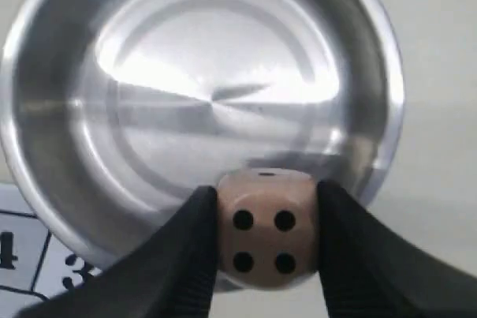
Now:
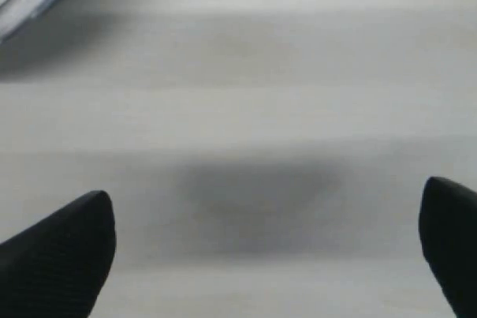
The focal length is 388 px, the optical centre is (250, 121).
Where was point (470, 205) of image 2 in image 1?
on the gripper
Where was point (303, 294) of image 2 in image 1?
out of view
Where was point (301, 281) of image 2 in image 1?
out of view
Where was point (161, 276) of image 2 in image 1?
out of view
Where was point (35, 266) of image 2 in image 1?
on the gripper
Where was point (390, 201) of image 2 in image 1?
out of view
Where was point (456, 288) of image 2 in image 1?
on the gripper
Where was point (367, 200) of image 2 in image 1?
out of view
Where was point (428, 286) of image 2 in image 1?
out of view
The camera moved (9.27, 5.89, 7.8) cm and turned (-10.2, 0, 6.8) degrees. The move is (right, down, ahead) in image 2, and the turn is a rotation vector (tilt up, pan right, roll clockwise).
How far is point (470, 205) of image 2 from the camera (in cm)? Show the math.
In image 1: it moves with the camera, so can't triangulate
Depth: about 9.6 cm
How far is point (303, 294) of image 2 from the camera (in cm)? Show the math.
In image 1: out of view, so can't triangulate
Depth: about 18.1 cm
